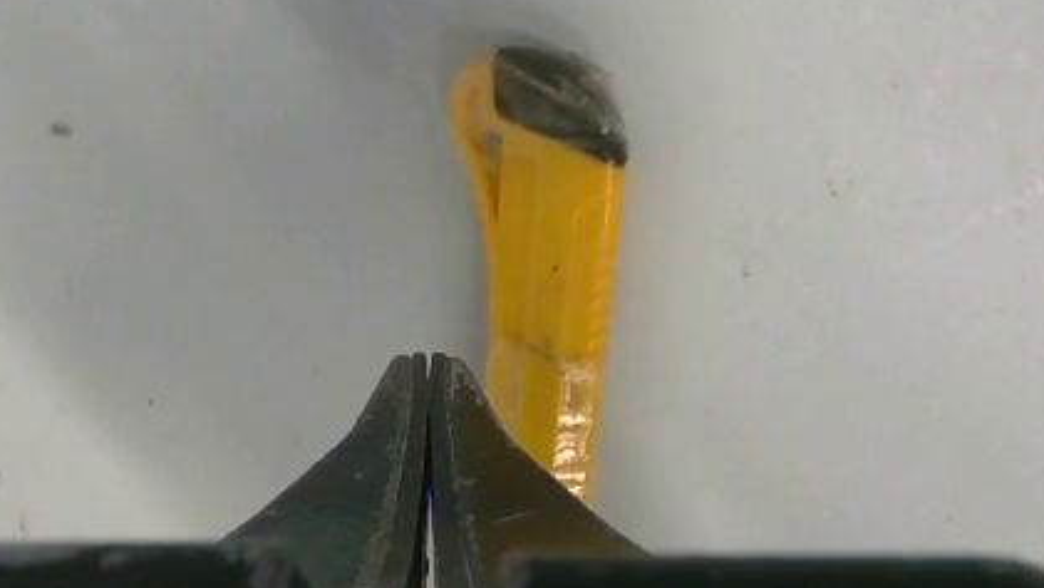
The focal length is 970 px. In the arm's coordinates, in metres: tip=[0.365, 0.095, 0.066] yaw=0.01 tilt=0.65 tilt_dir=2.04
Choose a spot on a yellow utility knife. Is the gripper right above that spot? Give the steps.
Yellow utility knife: at (534, 115)
Where the gripper would land: (498, 296)
Offset right in the image ~ 0.006 m
Offset up in the image ~ 0.035 m
Image right, in the arm's axes = (cos(yaw), sin(yaw)) = (cos(0.01), sin(0.01)) = (1.000, 0.010)
Image up, in the arm's axes = (-sin(yaw), cos(yaw)) = (-0.010, 1.000)
Move = offset right * image right + offset up * image up = 0.006 * (1.000, 0.010) + 0.035 * (-0.010, 1.000) = (0.006, 0.035) m
Goal = tip + move = (0.365, 0.095) + (0.006, 0.035) = (0.371, 0.130) m
Distance to move = sqrt(0.006**2 + 0.035**2) = 0.036 m
Lined up (within 0.02 m)? 0.036 >= 0.02, so no
